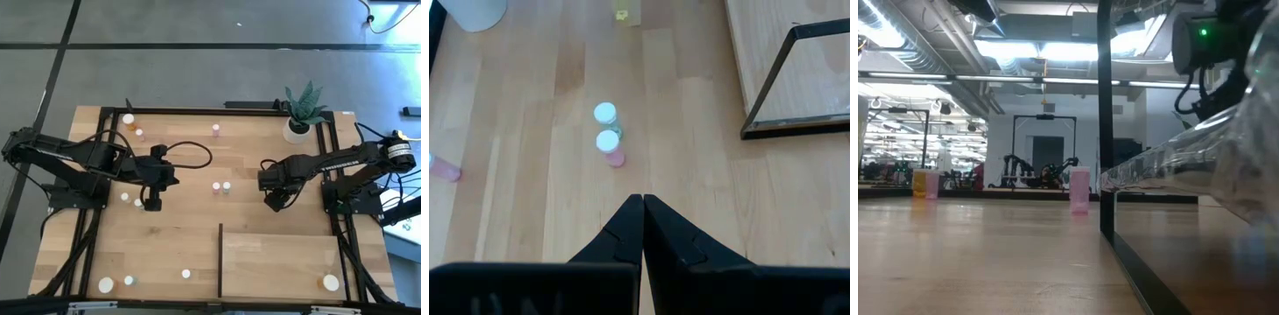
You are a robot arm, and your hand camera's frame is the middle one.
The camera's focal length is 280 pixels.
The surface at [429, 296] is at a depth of 3 centimeters.
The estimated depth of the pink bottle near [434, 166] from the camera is 35 centimeters.
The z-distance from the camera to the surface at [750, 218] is 33 centimeters.
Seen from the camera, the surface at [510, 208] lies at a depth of 37 centimeters.
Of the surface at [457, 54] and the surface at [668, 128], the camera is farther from the surface at [457, 54].
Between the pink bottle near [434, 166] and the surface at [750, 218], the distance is 40 centimeters.
